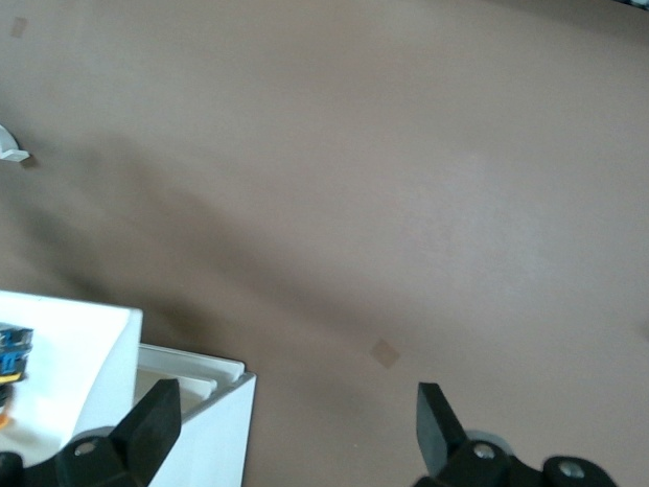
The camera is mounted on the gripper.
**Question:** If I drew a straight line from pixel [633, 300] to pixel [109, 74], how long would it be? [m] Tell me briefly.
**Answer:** They're about 0.708 m apart.

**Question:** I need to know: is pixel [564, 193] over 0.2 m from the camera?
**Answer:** Yes

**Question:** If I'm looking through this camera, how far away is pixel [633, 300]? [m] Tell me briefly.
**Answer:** Close to 0.417 m.

